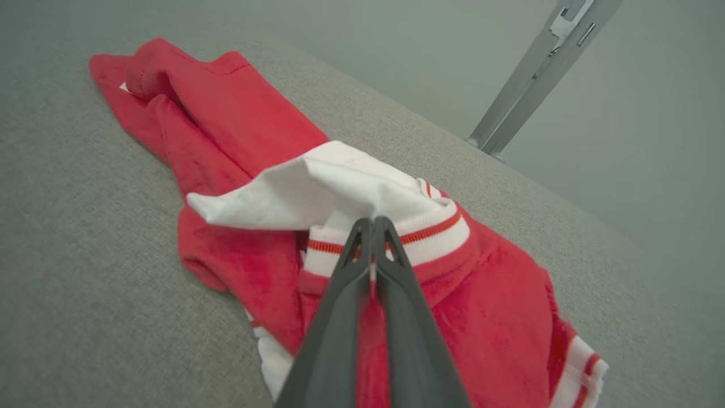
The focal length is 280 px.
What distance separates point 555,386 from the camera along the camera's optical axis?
0.127 metres

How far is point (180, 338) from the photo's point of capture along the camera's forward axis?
0.400 ft

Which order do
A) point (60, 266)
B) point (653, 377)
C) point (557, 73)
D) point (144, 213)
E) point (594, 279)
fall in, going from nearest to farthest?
point (60, 266) < point (144, 213) < point (653, 377) < point (594, 279) < point (557, 73)

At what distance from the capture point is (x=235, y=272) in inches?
4.85

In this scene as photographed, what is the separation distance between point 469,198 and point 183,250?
21.4 centimetres

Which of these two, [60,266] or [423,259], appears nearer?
[423,259]

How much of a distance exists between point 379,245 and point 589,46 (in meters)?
0.577

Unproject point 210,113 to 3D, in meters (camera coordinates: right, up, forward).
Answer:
(-0.090, 0.054, 0.165)

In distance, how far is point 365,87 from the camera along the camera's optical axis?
1.159 feet

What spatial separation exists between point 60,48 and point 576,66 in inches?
26.65

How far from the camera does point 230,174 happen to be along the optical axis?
0.496ft

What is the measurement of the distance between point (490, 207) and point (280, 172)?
0.670 feet

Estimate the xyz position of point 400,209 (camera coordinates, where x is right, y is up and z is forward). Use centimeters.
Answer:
(1.5, -0.3, 10.4)

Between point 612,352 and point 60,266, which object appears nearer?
point 60,266

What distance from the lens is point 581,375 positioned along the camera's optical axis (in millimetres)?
124

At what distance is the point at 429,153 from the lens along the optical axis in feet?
0.903

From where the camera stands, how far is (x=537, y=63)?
1.587 feet

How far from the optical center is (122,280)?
130mm

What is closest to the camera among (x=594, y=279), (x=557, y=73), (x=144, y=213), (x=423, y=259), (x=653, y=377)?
(x=423, y=259)

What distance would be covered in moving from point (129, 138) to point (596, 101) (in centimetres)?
65.2

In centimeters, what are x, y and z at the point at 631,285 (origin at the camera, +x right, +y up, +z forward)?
(24.3, -7.4, 23.9)

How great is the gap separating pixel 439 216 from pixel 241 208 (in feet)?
0.255

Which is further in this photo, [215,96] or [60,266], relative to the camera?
[215,96]
